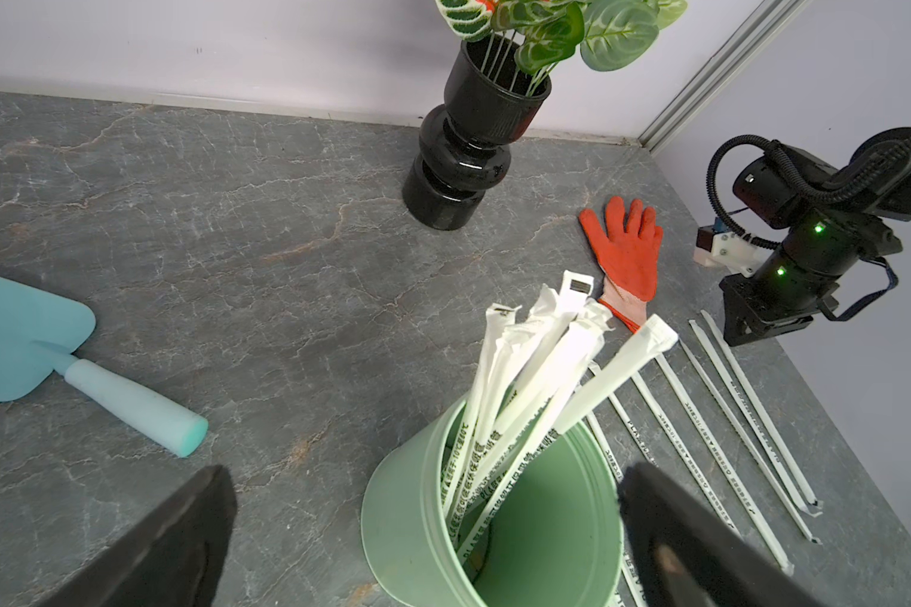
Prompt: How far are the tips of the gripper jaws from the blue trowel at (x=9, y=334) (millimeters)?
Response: 347 mm

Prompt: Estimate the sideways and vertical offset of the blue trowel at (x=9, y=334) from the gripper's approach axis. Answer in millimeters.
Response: left 291 mm and down 85 mm

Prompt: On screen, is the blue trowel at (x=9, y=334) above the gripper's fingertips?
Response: yes

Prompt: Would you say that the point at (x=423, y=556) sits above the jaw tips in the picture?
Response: no

